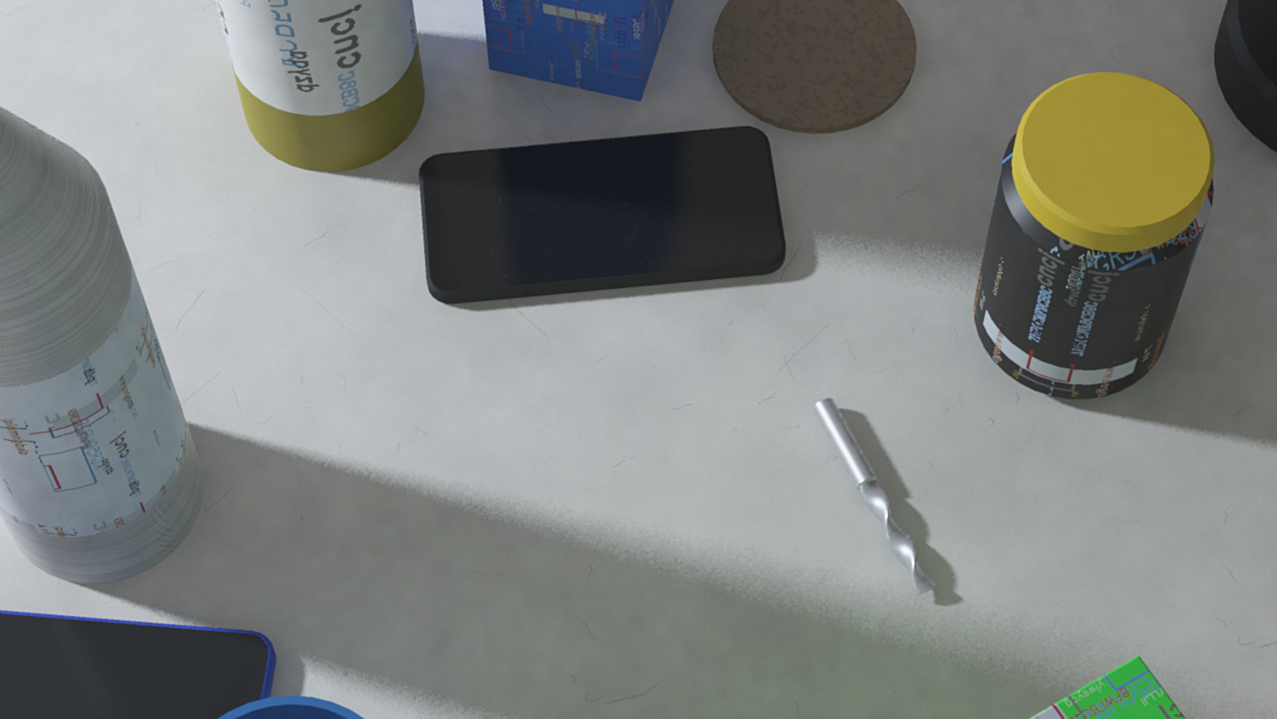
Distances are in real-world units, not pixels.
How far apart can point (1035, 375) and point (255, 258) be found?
1.029 feet

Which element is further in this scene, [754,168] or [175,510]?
[754,168]

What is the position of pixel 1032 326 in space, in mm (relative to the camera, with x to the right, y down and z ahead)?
(147, -12, 936)

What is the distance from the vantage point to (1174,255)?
0.891 m

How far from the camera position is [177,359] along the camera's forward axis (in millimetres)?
989

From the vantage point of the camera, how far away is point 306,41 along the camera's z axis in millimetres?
956

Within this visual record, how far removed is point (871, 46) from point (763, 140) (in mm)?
69

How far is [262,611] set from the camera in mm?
934

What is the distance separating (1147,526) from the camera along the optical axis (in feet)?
3.111

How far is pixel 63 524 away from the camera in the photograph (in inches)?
35.30

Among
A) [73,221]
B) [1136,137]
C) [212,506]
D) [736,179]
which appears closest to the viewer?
[73,221]

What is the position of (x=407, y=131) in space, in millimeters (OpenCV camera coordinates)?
(-96, -94, 1038)

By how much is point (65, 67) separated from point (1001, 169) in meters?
0.407

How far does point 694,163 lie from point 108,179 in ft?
0.790

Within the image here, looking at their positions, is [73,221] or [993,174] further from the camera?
[993,174]

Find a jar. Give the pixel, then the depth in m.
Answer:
(1093,234), 0.877 m

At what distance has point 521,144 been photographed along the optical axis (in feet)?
3.408

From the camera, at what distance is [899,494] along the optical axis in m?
0.956
